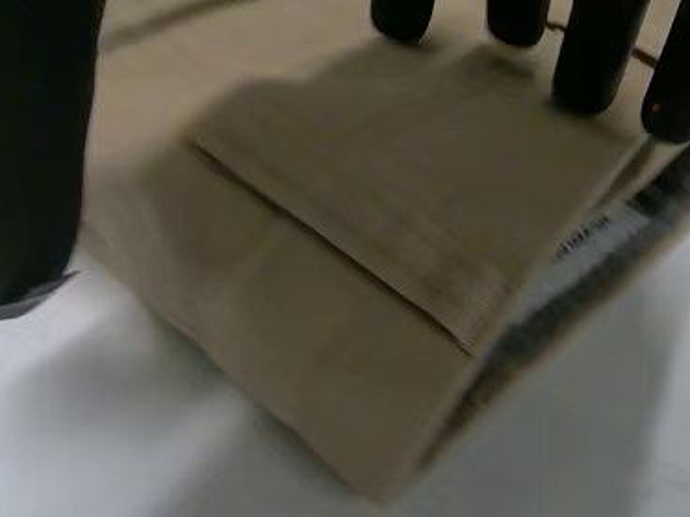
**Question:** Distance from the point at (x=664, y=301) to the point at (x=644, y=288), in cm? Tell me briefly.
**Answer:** About 0.6 cm, straight-line.

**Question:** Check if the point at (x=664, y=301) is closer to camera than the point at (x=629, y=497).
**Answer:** No.

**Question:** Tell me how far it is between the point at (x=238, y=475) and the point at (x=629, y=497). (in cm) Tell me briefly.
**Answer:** roughly 7.2 cm

